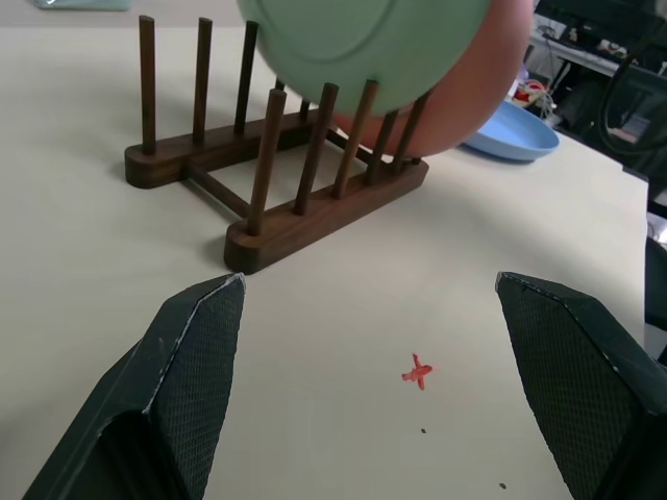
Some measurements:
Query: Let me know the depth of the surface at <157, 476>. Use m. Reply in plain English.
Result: Roughly 0.061 m.
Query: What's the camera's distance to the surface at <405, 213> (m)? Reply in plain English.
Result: It's about 0.324 m away.
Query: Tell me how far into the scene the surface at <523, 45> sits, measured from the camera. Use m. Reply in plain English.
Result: That's 0.253 m.
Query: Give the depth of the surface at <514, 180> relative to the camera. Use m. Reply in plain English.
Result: It's 0.443 m away.
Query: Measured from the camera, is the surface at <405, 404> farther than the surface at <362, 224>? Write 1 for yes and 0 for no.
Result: 0
